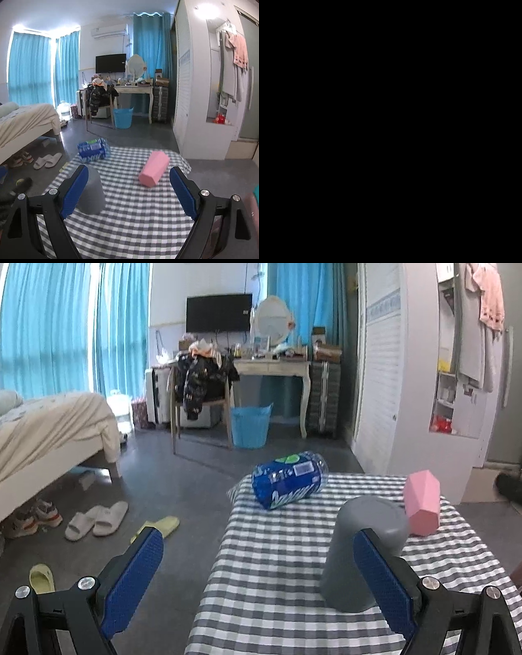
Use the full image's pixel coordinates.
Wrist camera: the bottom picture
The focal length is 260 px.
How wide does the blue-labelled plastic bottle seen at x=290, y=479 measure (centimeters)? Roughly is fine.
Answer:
~7 centimeters
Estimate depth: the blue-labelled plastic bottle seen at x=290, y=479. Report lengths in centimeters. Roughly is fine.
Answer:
~37 centimeters
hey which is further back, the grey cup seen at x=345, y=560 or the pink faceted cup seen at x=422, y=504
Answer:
the pink faceted cup
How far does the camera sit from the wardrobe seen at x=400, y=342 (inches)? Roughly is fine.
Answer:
~41 inches
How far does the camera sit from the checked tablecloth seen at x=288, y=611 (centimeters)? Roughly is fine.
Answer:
~21 centimeters
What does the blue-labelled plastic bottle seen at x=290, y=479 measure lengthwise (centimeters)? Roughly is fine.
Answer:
~12 centimeters
